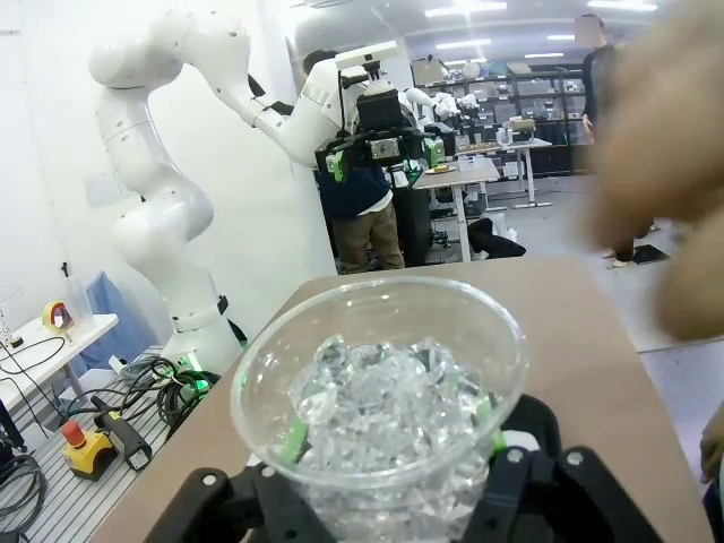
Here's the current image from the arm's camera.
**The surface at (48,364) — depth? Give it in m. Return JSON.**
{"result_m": 0.84}

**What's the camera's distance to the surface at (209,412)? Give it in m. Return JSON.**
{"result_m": 0.51}

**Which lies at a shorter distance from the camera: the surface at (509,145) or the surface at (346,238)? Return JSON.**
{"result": "surface at (346,238)"}

